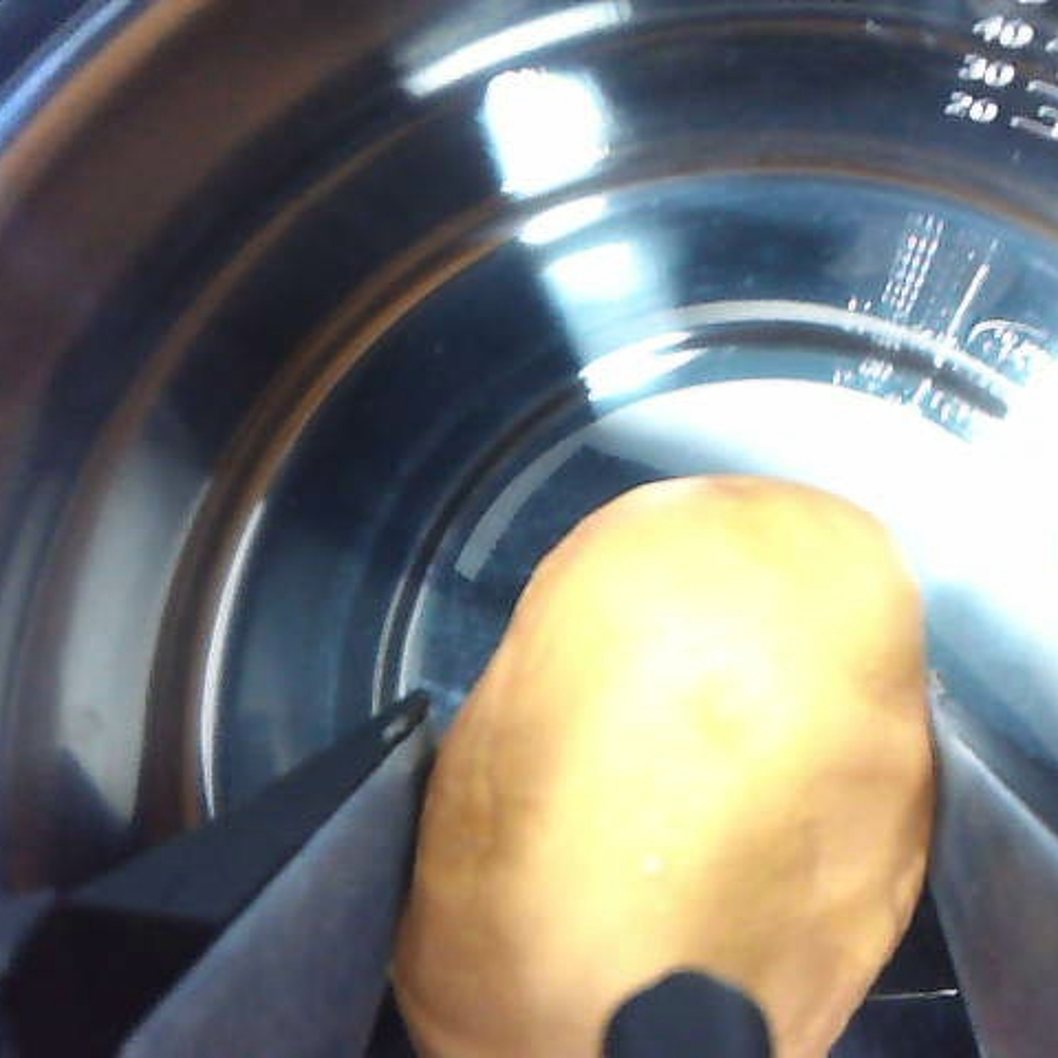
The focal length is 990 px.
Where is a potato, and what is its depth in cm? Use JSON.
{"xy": [679, 748], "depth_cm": 10.3}
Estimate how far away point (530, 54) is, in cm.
13.3
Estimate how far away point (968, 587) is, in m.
0.189
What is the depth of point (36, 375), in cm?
11.3
